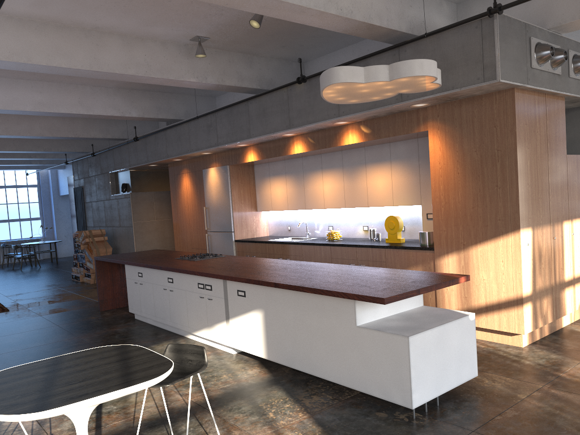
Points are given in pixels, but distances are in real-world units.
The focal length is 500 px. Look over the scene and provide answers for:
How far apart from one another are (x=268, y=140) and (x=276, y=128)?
2.71 feet

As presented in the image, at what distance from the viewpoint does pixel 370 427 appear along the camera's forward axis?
147 inches

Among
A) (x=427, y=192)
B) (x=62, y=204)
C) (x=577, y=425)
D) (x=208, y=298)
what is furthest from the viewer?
(x=62, y=204)

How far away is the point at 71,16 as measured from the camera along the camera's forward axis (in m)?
5.70

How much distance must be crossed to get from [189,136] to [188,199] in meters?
1.73

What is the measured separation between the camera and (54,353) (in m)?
6.32

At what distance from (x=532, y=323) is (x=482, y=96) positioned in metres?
2.47

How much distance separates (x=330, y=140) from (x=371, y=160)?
68 cm

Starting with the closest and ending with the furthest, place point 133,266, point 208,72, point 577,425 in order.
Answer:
point 577,425 → point 208,72 → point 133,266

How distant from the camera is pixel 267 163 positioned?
9325 millimetres

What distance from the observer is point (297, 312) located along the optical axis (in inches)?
185

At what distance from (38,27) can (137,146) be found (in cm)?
556

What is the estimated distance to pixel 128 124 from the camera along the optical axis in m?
12.2

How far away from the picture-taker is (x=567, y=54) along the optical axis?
17.6 ft

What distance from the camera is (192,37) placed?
6668mm

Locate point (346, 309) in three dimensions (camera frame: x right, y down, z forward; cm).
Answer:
(30, 68, 419)

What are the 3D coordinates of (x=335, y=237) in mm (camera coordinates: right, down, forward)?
(381, 144, 7884)

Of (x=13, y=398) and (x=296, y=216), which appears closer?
(x=13, y=398)

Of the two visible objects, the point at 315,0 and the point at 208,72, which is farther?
the point at 208,72

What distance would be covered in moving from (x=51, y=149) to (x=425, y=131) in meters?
11.5

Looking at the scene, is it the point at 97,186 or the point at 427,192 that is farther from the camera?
the point at 97,186

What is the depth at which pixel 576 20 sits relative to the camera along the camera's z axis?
511 centimetres

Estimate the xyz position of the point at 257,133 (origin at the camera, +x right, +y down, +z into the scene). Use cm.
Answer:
(-83, -145, 771)
